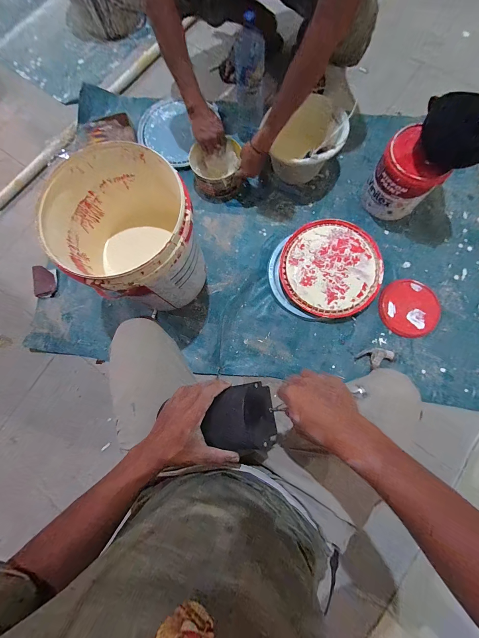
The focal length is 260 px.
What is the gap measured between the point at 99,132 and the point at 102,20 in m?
0.54

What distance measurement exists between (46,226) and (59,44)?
108.1 centimetres

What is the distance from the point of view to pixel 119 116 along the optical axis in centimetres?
89.0

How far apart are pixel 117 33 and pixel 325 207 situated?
113.9cm

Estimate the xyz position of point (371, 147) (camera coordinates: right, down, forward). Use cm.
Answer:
(45.8, -59.3, 89.9)

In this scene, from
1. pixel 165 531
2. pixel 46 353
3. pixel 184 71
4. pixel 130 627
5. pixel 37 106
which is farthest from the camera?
pixel 37 106

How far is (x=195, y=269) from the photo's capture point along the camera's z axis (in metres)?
0.71

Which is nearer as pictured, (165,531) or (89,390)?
(165,531)

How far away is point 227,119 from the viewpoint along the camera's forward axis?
3.182ft

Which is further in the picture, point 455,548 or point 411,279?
point 411,279

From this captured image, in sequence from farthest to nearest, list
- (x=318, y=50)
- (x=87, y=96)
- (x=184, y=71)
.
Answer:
1. (x=87, y=96)
2. (x=184, y=71)
3. (x=318, y=50)

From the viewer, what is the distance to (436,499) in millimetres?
262

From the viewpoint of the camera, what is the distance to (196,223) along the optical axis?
87.4 cm

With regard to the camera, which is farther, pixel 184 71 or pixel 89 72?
pixel 89 72

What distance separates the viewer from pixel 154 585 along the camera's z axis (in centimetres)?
25.0

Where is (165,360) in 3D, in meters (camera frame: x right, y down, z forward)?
(-0.171, 0.097, 0.603)

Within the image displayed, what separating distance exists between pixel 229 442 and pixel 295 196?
82.4 centimetres

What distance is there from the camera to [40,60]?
3.459 ft

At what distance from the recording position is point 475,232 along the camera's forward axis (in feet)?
2.75

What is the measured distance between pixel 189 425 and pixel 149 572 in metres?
0.16

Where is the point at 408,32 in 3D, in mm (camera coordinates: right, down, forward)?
(648, -1096, 993)

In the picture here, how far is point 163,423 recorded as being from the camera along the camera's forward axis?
408mm

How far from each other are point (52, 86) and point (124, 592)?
1.62 meters
